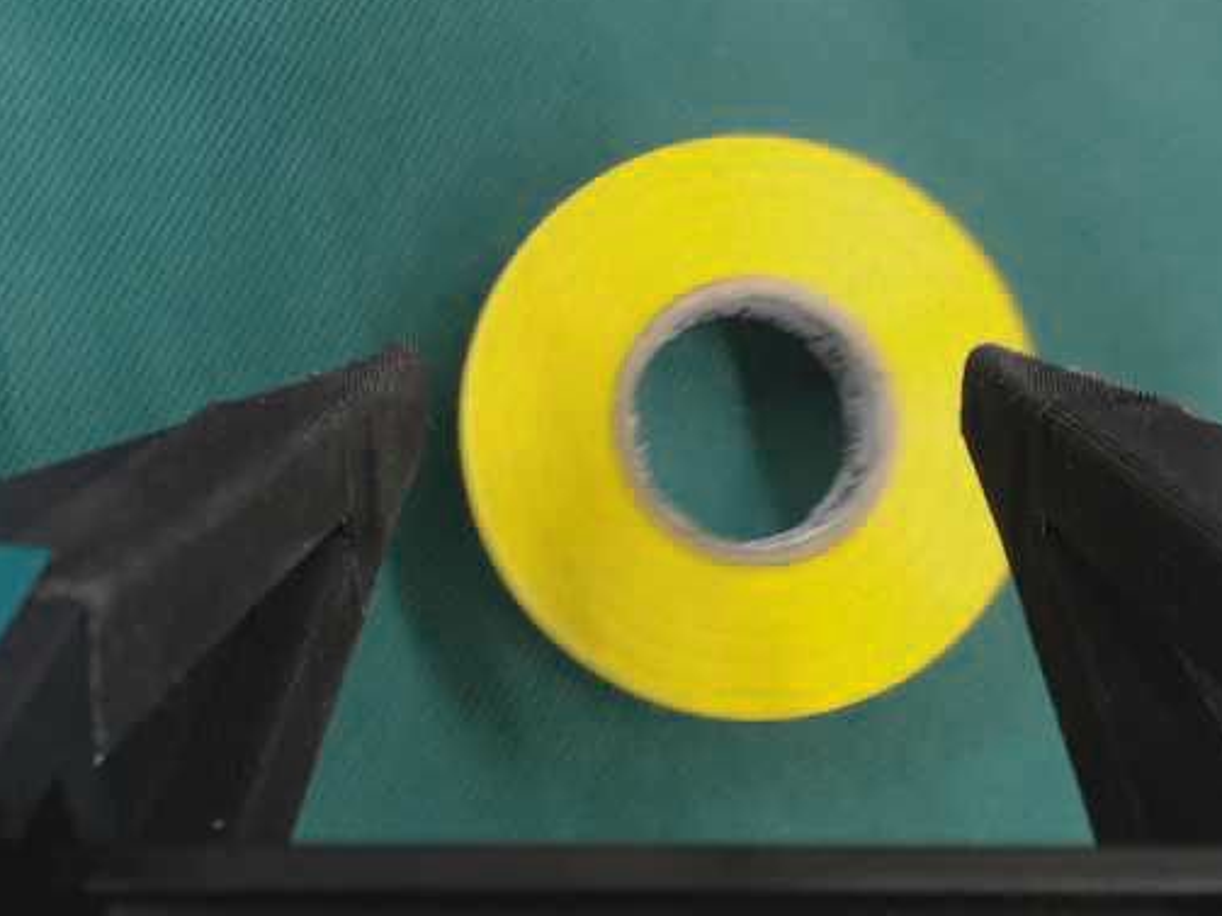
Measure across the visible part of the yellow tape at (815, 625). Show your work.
True size ≈ 7.4 cm
Edge pixels: (713, 716), (762, 137)
Apparent size = sqrt((762 - 713)^2 + (716 - 137)^2) = 581 px
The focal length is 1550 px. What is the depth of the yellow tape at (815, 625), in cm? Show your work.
Distance = focal length * true size / apparent size = 1550 * 7.4 / 581 = 19.7 cm
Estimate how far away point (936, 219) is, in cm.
20.3
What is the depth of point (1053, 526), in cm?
14.0
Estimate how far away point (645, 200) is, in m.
0.20
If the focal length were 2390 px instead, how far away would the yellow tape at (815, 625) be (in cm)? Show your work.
Distance = focal length * true size / apparent size = 2390 * 7.4 / 581 = 30.4 cm
